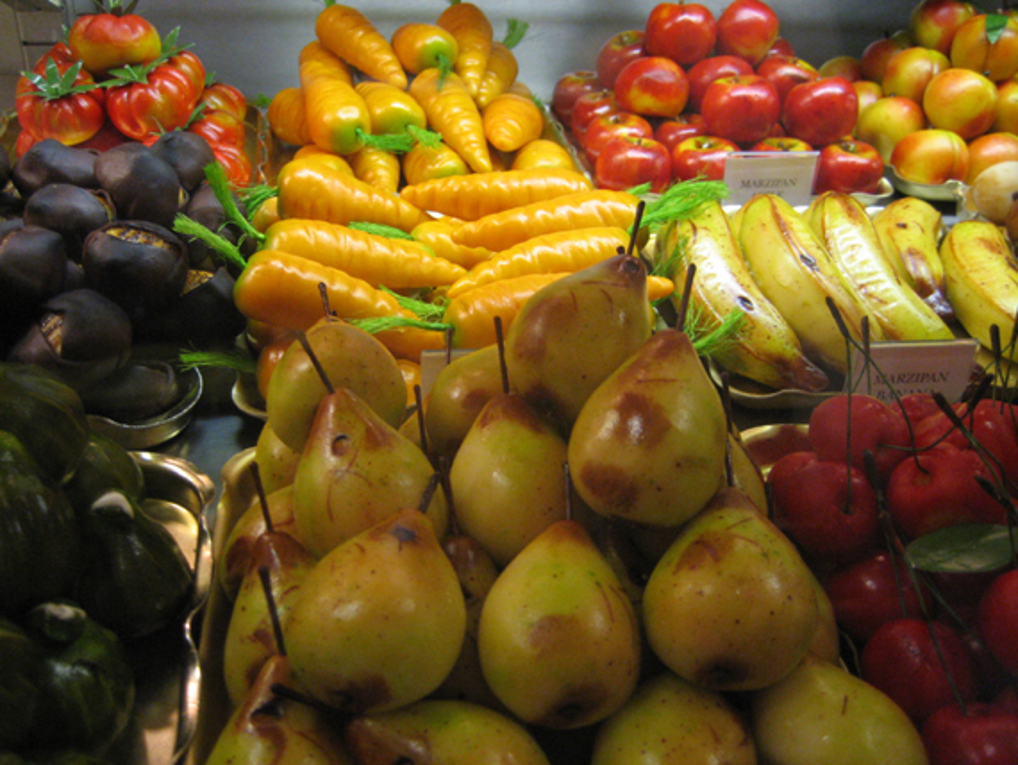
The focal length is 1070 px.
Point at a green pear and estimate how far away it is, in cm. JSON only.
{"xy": [377, 619], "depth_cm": 23.6}
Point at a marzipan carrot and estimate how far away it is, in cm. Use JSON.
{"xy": [304, 304], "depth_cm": 44.3}
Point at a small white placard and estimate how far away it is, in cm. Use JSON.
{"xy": [917, 369], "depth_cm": 38.7}
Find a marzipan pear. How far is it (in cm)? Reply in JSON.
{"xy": [559, 633], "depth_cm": 24.3}
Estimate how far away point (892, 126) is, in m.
0.624
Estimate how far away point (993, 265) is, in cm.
47.6
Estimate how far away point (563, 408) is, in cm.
28.7
